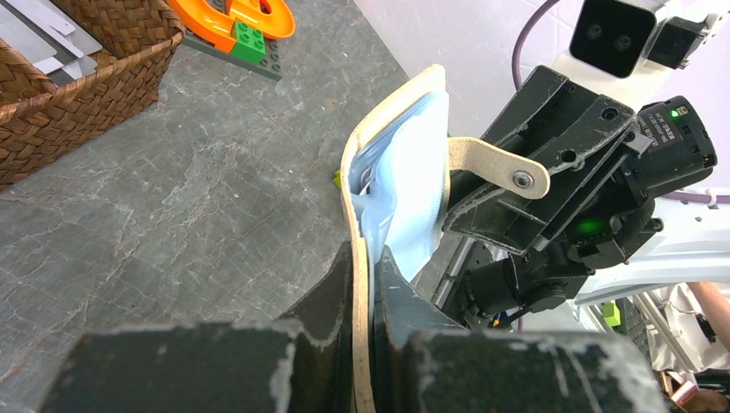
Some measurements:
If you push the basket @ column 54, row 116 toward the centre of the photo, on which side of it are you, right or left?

left

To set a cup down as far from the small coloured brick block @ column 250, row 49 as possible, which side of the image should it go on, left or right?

right

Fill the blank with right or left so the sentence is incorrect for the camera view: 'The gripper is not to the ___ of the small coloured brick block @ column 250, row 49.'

right

